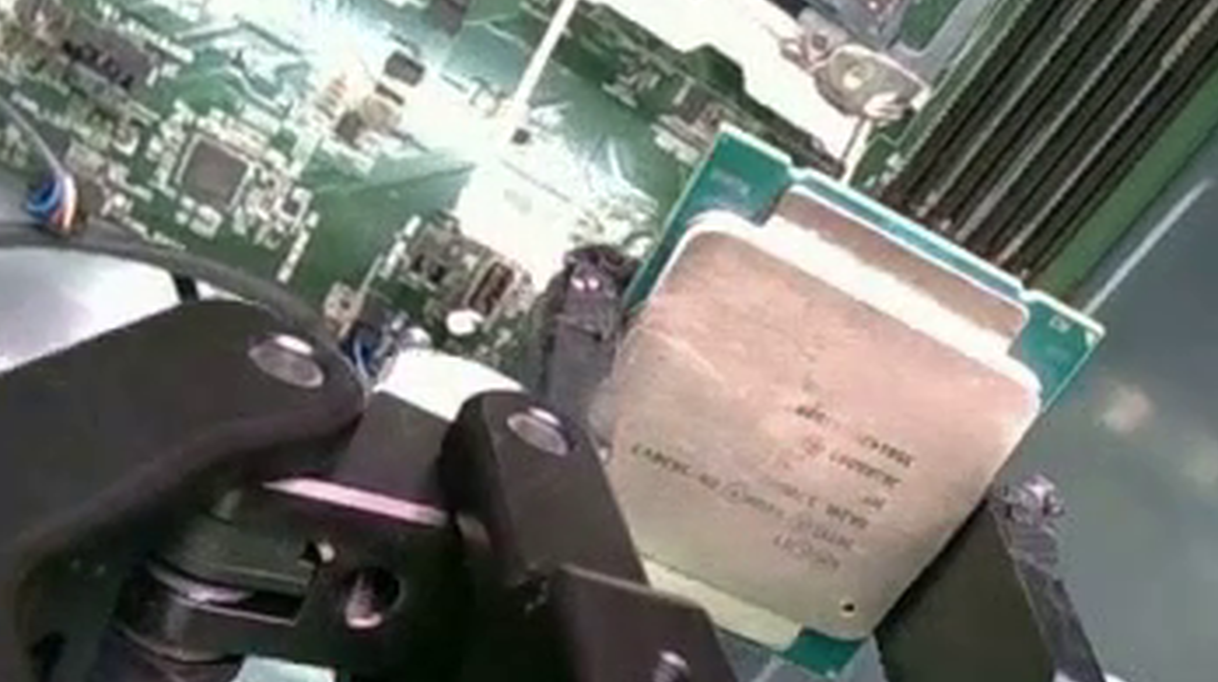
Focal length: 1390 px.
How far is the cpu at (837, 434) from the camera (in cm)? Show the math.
Real span: about 4.3 cm
Edge pixels: (624, 318), (971, 508)
Apparent span = sqrt((971 - 624)^2 + (508 - 318)^2) = 396 px
Distance from the camera = focal length * real span / apparent span = 1390 * 4.3 / 396 = 15.1 cm
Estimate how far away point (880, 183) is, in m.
0.28
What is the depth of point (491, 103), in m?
0.27
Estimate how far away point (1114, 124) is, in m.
0.27
